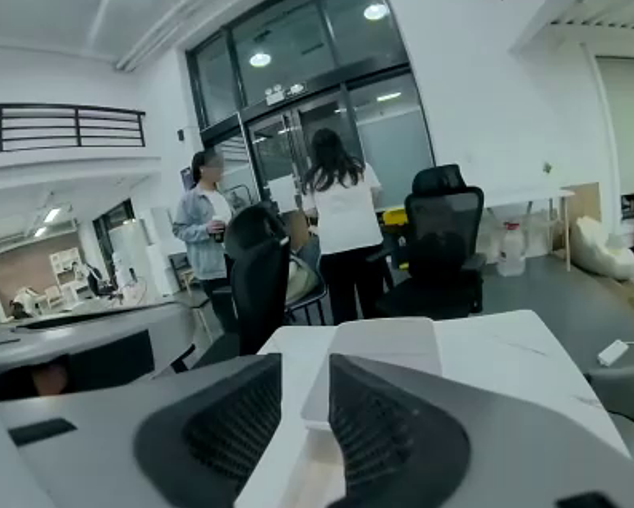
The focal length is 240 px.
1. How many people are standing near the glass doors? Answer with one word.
Two
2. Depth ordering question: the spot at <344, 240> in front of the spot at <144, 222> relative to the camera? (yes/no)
Yes
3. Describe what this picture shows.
Two people stand near tall glass doors in a bright white room with black office chairs, seen past a gripper's dark jaws and a white table.
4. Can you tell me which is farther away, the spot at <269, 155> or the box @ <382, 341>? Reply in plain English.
The spot at <269, 155> lies farther out.
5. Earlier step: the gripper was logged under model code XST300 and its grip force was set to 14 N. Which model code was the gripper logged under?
The gripper was logged under model code XST300.
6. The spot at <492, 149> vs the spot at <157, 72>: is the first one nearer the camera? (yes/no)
Yes
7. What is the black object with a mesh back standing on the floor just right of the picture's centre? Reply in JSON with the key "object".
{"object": "office chair"}
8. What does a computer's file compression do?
It makes files take up less space.
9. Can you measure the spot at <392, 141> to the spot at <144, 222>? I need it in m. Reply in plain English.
~4.41m
